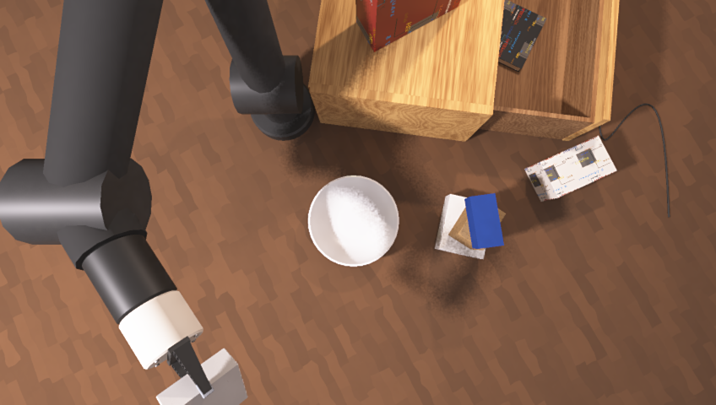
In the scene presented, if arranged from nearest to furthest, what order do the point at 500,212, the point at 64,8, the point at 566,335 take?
the point at 64,8, the point at 500,212, the point at 566,335

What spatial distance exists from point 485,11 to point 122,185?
0.612 metres

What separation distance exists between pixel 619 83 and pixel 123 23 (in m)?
0.903

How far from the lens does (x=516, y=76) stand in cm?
81.4

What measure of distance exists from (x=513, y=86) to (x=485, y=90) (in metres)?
0.201

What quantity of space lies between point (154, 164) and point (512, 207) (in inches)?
29.47

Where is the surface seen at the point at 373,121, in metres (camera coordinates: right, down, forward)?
(0.030, -0.159, 0.767)

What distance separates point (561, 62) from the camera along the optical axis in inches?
32.11

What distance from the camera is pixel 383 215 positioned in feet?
2.601

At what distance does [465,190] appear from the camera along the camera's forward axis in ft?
2.659

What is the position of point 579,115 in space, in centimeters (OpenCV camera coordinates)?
(41.1, -16.2, 72.9)

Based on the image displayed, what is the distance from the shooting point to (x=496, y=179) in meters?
0.812

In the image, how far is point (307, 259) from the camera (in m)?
0.800

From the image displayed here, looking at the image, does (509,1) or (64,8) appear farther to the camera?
(509,1)

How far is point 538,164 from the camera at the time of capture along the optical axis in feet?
2.468

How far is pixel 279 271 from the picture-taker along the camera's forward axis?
0.799 metres

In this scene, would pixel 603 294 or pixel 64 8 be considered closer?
pixel 64 8
